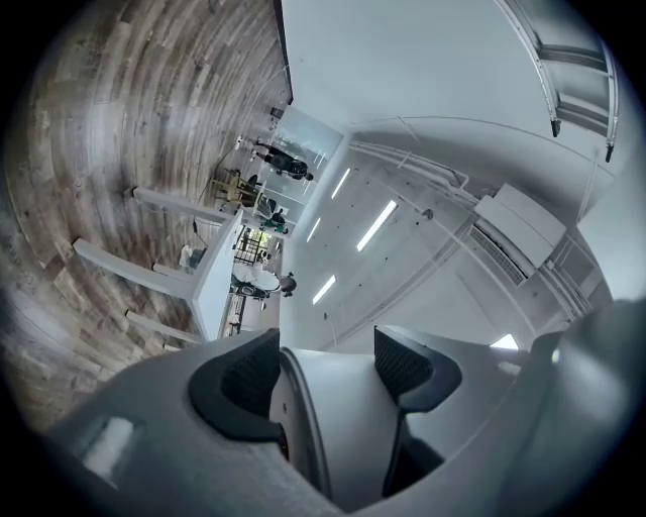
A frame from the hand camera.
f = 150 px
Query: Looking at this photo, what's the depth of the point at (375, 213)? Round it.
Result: Approx. 409 centimeters
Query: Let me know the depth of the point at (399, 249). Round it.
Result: Approx. 299 centimeters
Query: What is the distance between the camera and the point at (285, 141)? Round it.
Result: Approx. 465 centimeters
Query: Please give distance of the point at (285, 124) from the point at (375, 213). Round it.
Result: Approx. 436 centimeters
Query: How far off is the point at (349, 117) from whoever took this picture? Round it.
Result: Approx. 315 centimeters
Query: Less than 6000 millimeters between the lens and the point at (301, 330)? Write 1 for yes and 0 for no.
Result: 1
